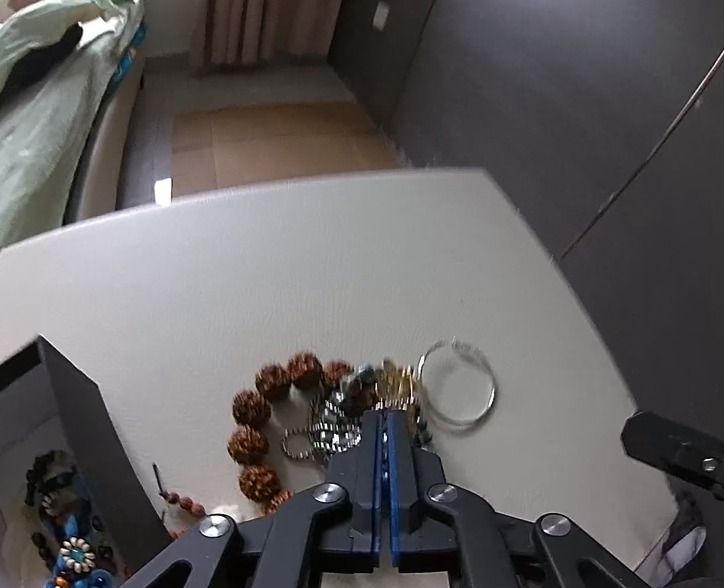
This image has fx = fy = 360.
Is the dark open box seen at x=76, y=425 farther from the camera than the grey wardrobe wall seen at x=587, y=63, or is it the other way around?

grey wardrobe wall

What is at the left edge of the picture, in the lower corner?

A dark open box holding jewellery.

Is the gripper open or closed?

The gripper looks closed, with its two fingers together.

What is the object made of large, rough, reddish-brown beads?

It looks like a beaded bracelet.

